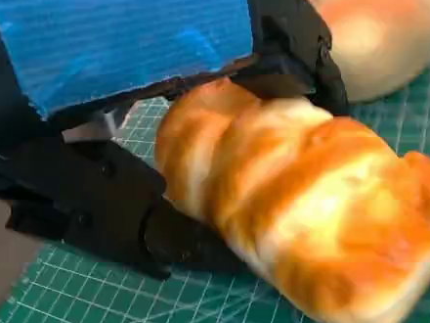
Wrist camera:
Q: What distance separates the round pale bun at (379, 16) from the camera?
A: Relative to the camera, the round pale bun at (379, 16) sits at a depth of 146 millimetres.
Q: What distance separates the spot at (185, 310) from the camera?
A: Relative to the camera, the spot at (185, 310) sits at a depth of 146 millimetres.
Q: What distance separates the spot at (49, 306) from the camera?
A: Relative to the camera, the spot at (49, 306) sits at a depth of 173 millimetres.
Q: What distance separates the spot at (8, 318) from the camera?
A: Relative to the camera, the spot at (8, 318) sits at a depth of 177 millimetres.
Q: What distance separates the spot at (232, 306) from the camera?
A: Relative to the camera, the spot at (232, 306) sits at a depth of 139 millimetres.
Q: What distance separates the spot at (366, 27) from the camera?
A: Relative to the camera, the spot at (366, 27) sits at a depth of 147 millimetres.
